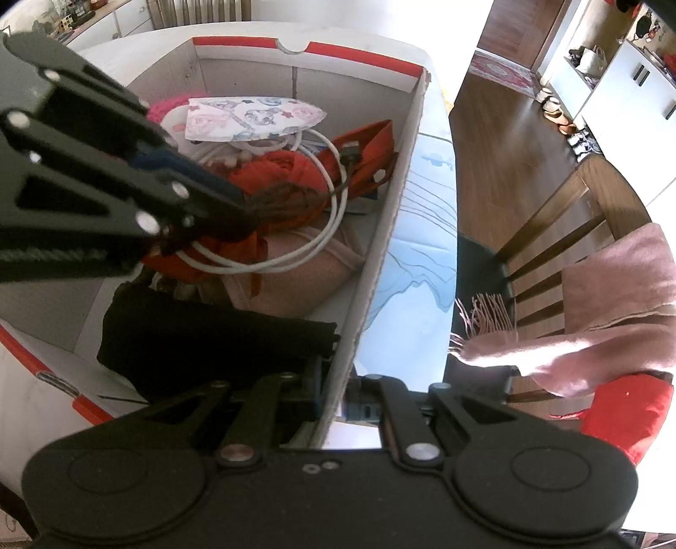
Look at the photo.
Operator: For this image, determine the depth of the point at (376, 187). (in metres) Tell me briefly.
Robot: Its depth is about 0.214 m.
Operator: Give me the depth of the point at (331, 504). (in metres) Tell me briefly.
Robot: Depth: 0.042 m.
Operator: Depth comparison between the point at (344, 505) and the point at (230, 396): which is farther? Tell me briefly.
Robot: The point at (230, 396) is further away.
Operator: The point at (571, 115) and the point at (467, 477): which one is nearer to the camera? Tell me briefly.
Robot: The point at (467, 477) sits closer.
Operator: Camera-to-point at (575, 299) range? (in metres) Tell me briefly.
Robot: The point at (575, 299) sits about 0.395 m away.
